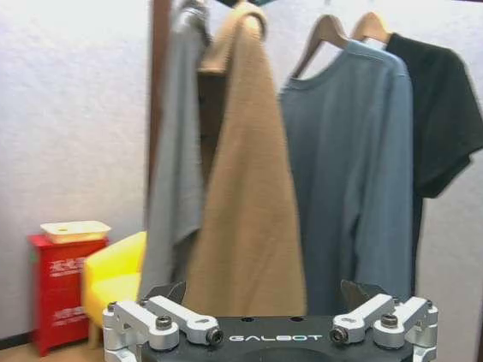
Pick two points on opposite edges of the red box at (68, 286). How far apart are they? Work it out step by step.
Physical size ≈ 53.3 cm
Opposite edges: (68, 243), (68, 342)
Size in the image = 342 - 243 = 99 px
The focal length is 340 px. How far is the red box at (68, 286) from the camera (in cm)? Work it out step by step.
Distance from the camera = focal length · physical size / size in the image = 340 · 53.3 / 99 = 183.1 cm
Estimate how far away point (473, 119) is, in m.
0.520
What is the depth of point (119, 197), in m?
2.050
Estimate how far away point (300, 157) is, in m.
0.585
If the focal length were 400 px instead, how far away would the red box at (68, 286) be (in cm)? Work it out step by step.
Distance from the camera = focal length · physical size / size in the image = 400 · 53.3 / 99 = 215.4 cm
